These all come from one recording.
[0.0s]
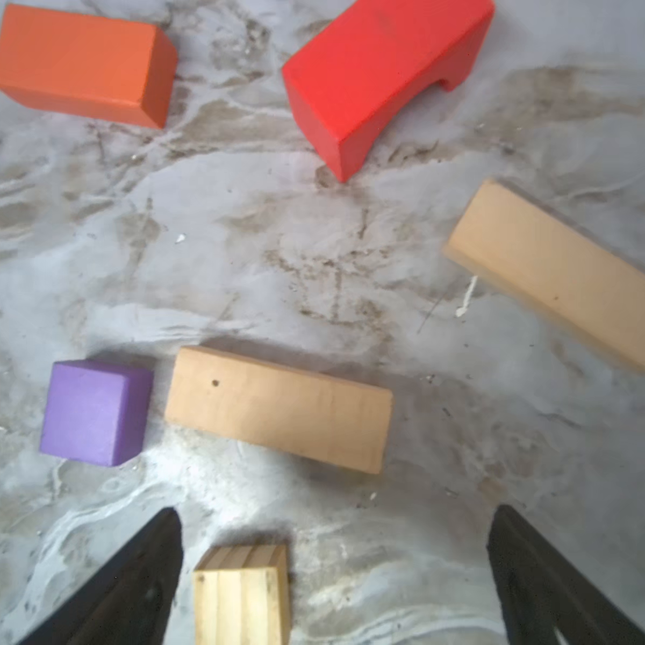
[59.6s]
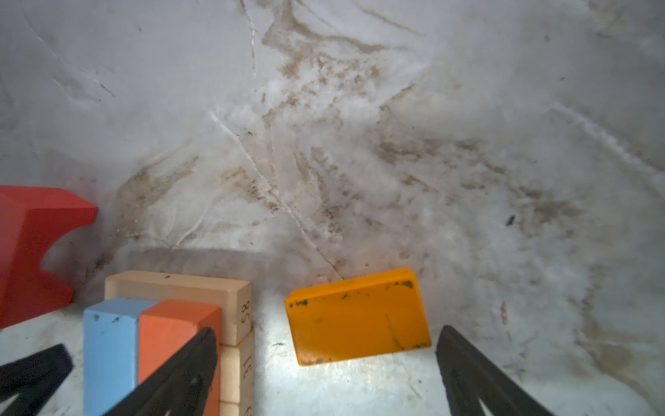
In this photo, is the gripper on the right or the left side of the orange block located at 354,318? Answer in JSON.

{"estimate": "left"}

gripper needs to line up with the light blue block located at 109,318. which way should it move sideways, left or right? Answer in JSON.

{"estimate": "left"}

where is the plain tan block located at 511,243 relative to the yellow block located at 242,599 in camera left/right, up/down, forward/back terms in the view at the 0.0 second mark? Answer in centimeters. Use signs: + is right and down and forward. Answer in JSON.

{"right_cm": 8.7, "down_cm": -10.9, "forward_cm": -0.2}

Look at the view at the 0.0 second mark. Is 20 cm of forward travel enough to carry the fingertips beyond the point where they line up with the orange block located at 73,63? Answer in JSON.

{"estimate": true}

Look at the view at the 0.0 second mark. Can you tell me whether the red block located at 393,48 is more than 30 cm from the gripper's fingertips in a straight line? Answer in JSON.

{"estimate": false}

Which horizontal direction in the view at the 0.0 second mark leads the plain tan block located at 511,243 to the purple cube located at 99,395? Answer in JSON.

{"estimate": "left"}

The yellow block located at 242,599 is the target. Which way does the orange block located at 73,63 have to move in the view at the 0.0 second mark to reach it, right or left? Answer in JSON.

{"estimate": "right"}

